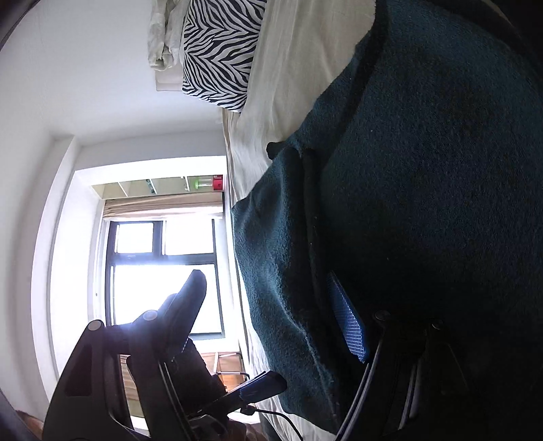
Prompt: What distance separates point <218, 198> from the camera? Answer in millimetres.
Response: Approx. 2798 mm.

Prompt: Is point <201, 334> more in the foreground than point <213, 77>? (yes/no)
Response: No.

Prompt: What distance separates point <172, 313> from the camera? Answer in millimetres.
Response: Approx. 75 mm.

Prompt: is the camera less than 100 mm away from point <405, 332>
(yes/no)
Response: Yes.

Prompt: Say which is more distant from the camera: point <193, 298> or point <140, 272>.
Response: Point <140, 272>.

